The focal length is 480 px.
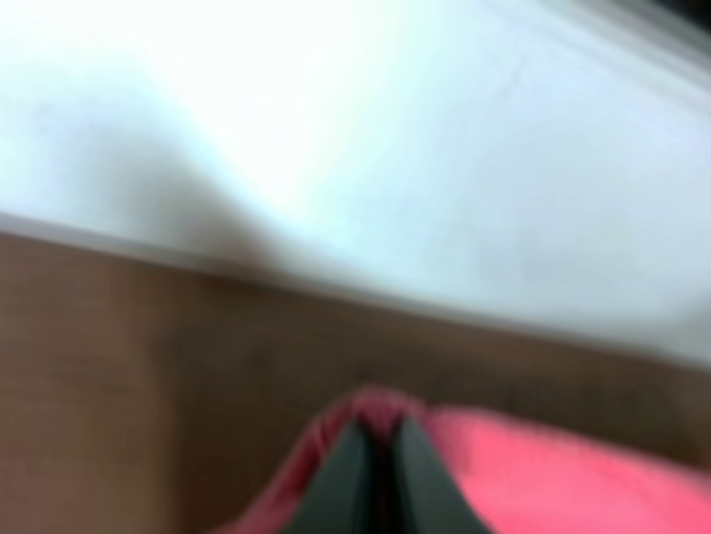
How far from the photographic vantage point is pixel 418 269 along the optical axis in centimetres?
52.8

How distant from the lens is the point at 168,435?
1.363 ft

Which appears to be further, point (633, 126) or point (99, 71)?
point (633, 126)

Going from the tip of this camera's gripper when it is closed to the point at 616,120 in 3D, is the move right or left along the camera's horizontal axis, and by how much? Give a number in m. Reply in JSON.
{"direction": "right", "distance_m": 0.207}

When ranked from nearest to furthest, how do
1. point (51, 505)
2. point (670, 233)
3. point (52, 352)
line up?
point (51, 505) < point (52, 352) < point (670, 233)

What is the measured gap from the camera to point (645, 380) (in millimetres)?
708

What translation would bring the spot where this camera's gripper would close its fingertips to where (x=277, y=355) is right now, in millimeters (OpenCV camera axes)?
(-83, 56, 400)

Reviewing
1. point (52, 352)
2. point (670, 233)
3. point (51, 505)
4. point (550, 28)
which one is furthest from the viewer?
point (670, 233)

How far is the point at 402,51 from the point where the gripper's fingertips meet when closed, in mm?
293

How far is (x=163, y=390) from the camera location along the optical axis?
0.43 metres

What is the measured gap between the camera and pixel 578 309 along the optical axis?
61.7cm

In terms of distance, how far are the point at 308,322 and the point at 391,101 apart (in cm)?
26.3

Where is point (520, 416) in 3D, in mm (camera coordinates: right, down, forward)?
(202, 182, 575)

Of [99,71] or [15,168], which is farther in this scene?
[15,168]

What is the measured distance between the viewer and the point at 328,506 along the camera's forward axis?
0.06 meters

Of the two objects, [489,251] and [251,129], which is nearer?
[251,129]

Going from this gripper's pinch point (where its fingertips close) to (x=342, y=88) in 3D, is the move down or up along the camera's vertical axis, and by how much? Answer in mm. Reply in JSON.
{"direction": "up", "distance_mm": 162}

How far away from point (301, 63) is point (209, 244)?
0.732 feet

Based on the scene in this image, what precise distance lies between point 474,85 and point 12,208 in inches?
16.24

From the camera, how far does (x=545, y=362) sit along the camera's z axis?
0.64 metres

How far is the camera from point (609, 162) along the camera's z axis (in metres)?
0.41

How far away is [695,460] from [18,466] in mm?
804

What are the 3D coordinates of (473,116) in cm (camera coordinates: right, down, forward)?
(9.2, -11.6, 36.8)

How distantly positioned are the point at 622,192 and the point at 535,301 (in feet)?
0.63

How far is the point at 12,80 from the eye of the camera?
0.34 metres

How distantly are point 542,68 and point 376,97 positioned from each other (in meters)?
0.12

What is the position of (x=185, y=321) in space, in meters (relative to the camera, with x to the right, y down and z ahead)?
(-0.163, 0.052, 0.475)
